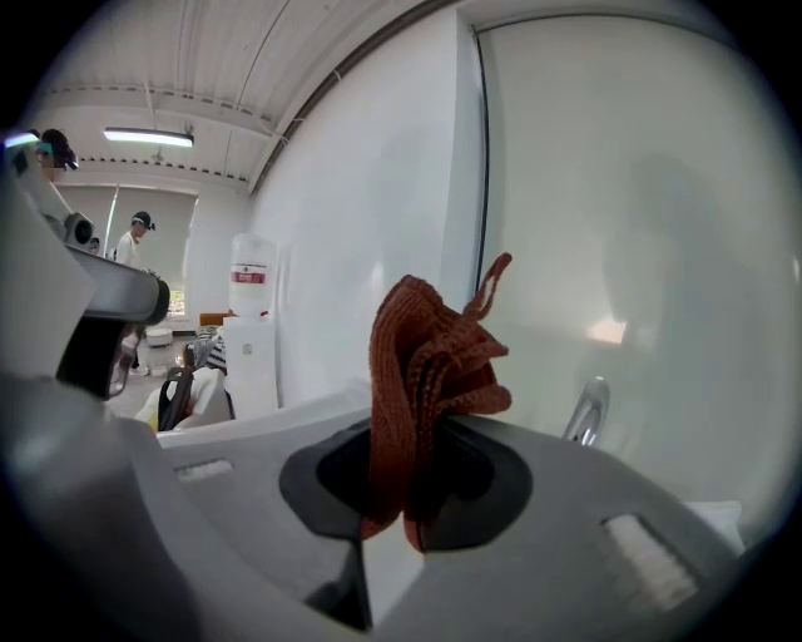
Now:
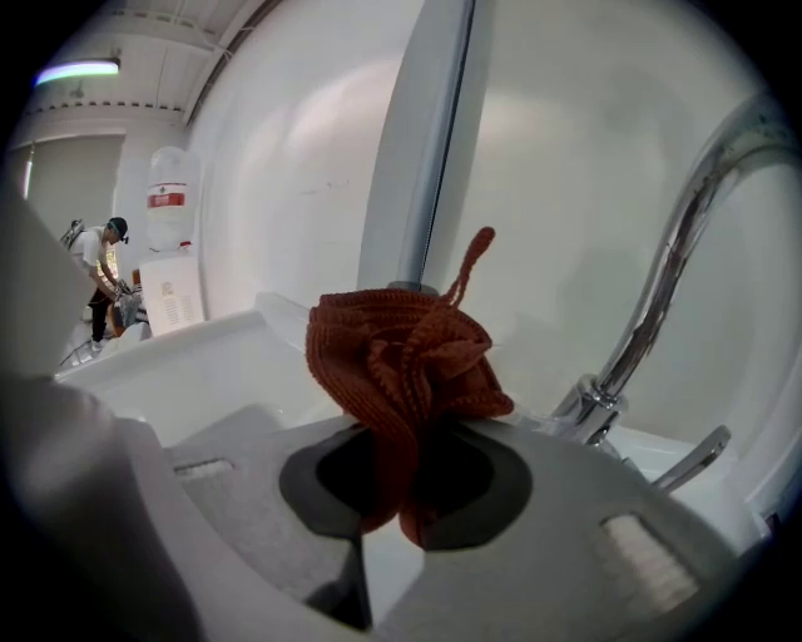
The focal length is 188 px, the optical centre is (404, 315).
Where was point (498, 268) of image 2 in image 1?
[517, 367]
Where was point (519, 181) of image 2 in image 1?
[531, 300]
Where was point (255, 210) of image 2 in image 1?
[338, 314]
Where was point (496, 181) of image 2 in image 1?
[514, 301]
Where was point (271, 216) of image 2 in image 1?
[354, 325]
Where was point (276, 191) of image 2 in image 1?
[358, 308]
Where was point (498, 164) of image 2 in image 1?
[515, 288]
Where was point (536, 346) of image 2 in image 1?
[549, 422]
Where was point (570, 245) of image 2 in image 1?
[571, 346]
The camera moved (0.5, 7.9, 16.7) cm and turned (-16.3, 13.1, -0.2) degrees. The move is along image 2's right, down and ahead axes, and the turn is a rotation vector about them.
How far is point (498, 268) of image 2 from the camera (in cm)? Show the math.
In image 1: (517, 367)
Lens distortion: too large to triangulate
Estimated depth ≈ 30.4 cm
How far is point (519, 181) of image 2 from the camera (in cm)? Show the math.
In image 1: (531, 300)
Lens distortion: too large to triangulate
Estimated depth ≈ 25.1 cm
